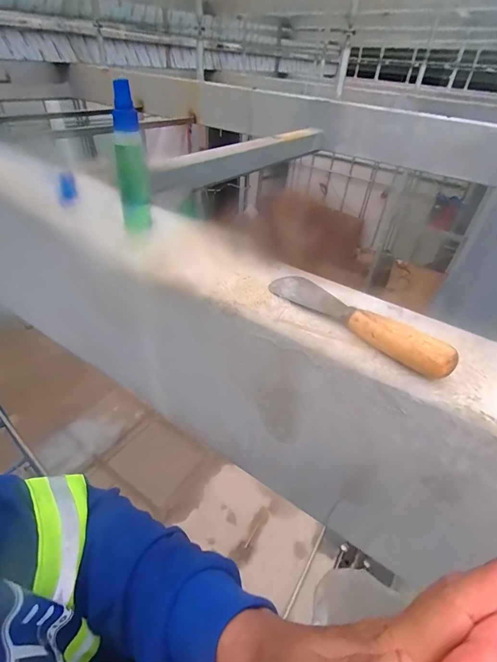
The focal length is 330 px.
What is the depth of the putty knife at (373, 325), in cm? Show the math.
Edge pixels: (273, 279), (454, 369)
True size parallel to the image plane ≈ 15.9 cm
Size in pixels = √((454 − 273)² + (369 − 279)²) = 202 px
Distance = focal length × true size / size in pixels = 330 × 15.9 / 202 = 26.0 cm
